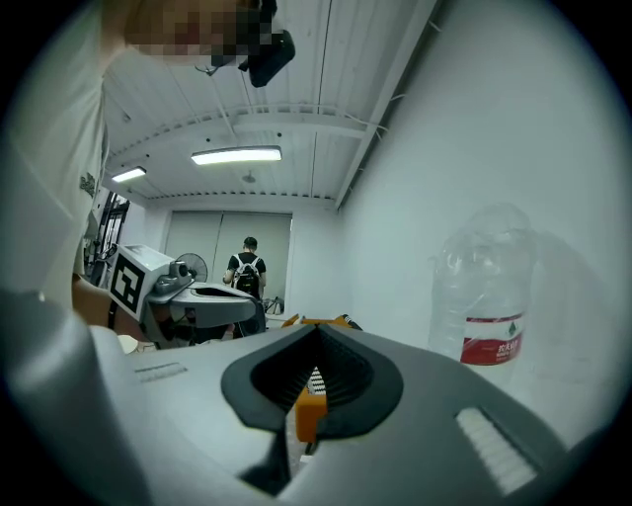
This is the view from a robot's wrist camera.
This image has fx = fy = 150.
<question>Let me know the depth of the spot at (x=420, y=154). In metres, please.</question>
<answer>0.759 m or so.</answer>
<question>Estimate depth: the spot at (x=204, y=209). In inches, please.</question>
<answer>118.4 in.</answer>
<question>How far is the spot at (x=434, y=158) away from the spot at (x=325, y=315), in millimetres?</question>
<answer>About 2735 mm apart.</answer>
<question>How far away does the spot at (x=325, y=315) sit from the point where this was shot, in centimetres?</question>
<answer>Somewhere near 267.9 cm.</answer>
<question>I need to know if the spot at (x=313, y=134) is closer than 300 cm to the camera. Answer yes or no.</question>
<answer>yes</answer>
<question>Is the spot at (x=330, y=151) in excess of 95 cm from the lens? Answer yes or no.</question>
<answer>yes</answer>
